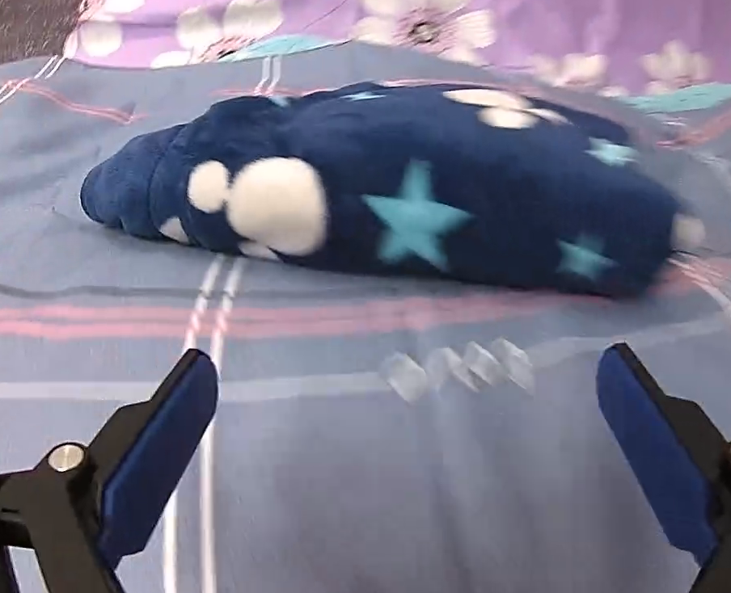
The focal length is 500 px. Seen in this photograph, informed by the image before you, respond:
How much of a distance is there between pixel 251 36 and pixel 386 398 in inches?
27.00

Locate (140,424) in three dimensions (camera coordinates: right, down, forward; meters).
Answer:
(-0.043, 0.026, 0.088)

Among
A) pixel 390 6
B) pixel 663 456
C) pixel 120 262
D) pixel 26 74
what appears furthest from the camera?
pixel 390 6

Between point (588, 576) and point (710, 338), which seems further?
point (710, 338)

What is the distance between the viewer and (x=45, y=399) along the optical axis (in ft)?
0.616

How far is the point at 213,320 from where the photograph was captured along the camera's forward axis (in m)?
0.241

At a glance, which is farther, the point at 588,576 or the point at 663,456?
the point at 588,576

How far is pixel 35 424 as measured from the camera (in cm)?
17.7

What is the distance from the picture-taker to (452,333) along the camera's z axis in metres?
0.242

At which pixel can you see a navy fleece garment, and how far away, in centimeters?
(385,191), 26.0 centimeters

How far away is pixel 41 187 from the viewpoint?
343 millimetres

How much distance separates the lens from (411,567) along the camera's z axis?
153 mm

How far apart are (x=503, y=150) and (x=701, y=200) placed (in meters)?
0.430

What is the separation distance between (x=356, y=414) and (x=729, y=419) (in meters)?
0.182

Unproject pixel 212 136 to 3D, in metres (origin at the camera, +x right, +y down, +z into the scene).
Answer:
(-0.097, -0.096, 0.289)

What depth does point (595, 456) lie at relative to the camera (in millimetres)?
184

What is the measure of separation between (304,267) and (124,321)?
0.366 ft

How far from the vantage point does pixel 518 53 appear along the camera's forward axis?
76.7 cm

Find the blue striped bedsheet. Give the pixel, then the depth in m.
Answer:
(336,498), 0.172 m
